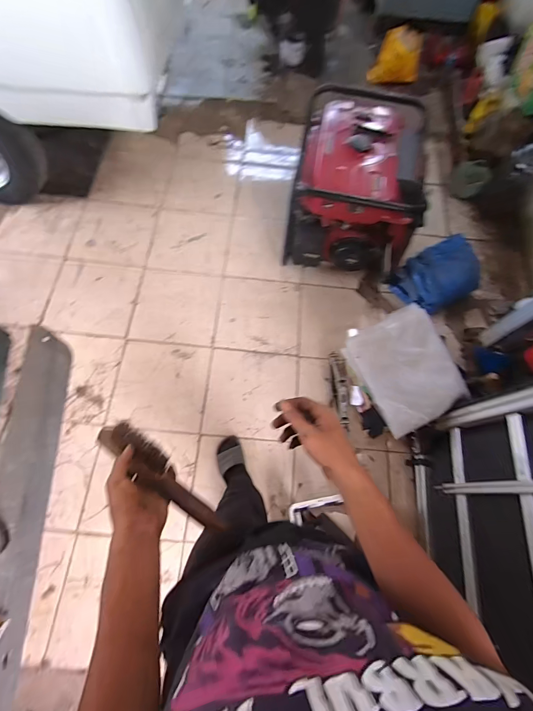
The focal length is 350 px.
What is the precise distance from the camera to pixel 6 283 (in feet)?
5.420

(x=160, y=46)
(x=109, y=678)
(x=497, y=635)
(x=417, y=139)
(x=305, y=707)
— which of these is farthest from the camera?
(x=160, y=46)

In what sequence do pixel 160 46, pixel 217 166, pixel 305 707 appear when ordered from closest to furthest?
pixel 305 707 → pixel 160 46 → pixel 217 166

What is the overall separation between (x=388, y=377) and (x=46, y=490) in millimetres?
1118

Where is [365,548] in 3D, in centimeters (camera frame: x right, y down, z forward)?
(12.6, 24.6, 44.1)

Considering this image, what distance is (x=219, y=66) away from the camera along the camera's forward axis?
6.925ft

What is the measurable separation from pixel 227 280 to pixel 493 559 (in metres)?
1.500

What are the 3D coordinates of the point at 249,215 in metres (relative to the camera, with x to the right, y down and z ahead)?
(-0.092, -0.759, 1.868)

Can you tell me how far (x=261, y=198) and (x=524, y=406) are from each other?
64.37 inches

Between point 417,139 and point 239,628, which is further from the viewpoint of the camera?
point 417,139

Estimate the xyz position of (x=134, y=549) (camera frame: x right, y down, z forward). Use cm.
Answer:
(-15.7, 23.1, 41.1)

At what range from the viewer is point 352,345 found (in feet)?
4.305

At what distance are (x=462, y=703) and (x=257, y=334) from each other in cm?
151.6

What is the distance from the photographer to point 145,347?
62.98 inches

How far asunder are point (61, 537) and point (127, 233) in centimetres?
137.8

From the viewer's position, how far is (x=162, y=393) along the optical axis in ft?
5.061

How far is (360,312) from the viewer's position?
5.849ft

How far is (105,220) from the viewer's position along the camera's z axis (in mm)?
1763

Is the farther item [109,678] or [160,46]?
[160,46]

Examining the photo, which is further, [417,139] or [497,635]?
[417,139]

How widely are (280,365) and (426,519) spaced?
840 millimetres

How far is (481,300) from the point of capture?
5.677 feet

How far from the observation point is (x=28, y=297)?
1627mm
